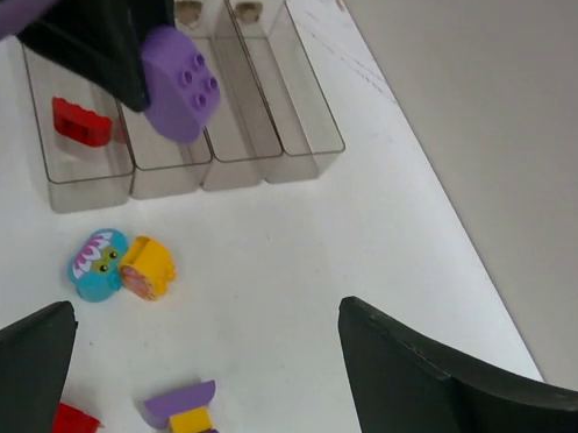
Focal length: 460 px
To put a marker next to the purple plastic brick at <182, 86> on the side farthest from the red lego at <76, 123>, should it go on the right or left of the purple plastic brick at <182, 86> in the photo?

right

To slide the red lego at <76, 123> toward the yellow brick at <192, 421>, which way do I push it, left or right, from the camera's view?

right

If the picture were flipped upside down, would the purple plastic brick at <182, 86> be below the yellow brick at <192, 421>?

yes

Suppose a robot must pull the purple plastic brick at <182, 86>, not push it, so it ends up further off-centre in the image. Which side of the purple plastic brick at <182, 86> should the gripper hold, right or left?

left

